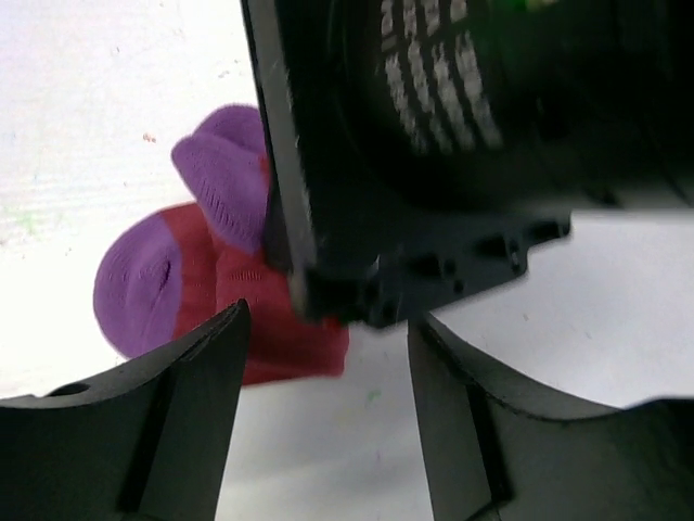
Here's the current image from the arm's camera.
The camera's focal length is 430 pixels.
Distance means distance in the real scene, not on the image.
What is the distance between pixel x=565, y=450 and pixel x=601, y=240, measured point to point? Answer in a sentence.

The segment joining pixel x=565, y=450 and pixel x=601, y=240 has a length of 23.4cm.

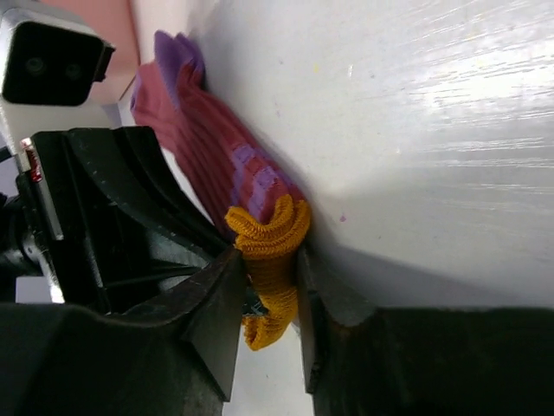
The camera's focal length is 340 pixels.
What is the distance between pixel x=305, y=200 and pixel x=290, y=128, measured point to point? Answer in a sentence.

The segment joining pixel x=305, y=200 and pixel x=290, y=128 has a length of 3.0cm.

